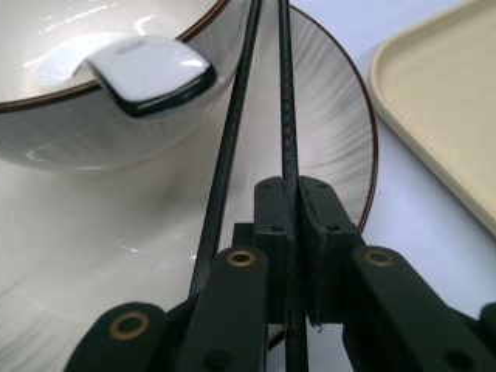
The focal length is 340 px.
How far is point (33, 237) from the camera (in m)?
0.13
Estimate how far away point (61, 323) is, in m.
0.11
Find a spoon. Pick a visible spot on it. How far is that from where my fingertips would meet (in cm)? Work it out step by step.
Where the fingertips would meet: pixel (286, 205), depth ≈ 11.2 cm
Spoon: pixel (148, 73), depth ≈ 5.8 cm
Ahead = object depth - fingertip depth = 5.8 - 11.2 = -5.4 cm
Right of the fingertips ≈ -2.9 cm
Down from the fingertips ≈ -2.6 cm
Total distance = √(ahead² + right² + down²) = √((-5.4)² + (-2.9)² + (-2.6)²) = 6.7 cm
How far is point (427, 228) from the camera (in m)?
0.13
